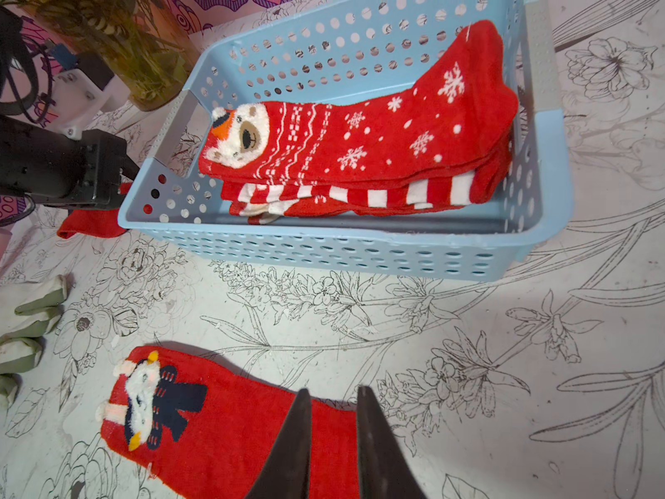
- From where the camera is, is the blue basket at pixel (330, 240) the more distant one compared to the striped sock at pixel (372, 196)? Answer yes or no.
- no
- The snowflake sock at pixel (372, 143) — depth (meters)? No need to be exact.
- Maybe 0.20 meters.
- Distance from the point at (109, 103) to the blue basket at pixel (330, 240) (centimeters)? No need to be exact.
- It's about 30 centimeters.
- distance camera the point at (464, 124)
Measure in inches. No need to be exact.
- 6 inches.
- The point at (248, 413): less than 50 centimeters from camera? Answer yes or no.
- yes
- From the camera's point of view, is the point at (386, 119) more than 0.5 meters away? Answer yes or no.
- no
